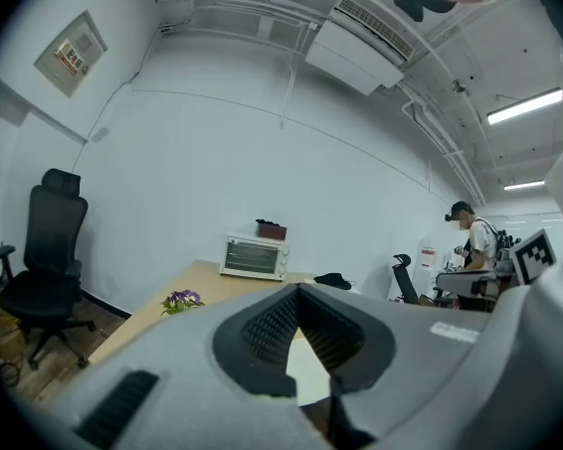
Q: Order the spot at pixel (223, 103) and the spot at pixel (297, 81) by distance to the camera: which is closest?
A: spot at pixel (223, 103)
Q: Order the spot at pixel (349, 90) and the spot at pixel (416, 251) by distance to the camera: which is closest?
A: spot at pixel (349, 90)
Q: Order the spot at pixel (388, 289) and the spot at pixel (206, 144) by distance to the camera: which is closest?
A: spot at pixel (206, 144)
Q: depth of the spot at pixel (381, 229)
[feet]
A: 4.9
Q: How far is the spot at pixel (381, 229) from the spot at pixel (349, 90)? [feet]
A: 6.0
